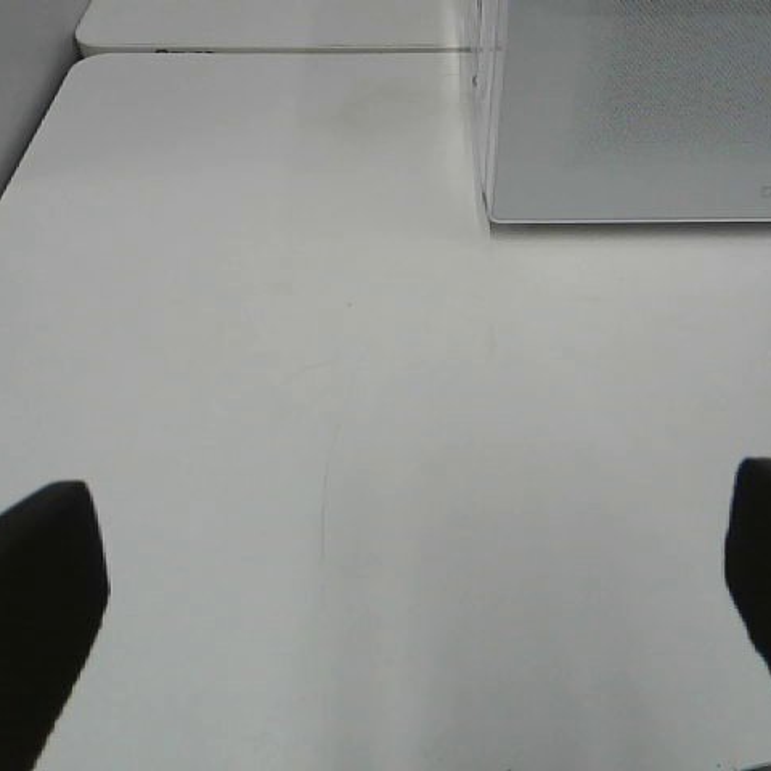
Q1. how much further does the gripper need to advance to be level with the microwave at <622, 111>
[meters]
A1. About 0.365 meters.

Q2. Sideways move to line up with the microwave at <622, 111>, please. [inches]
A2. Right 4.8 inches.

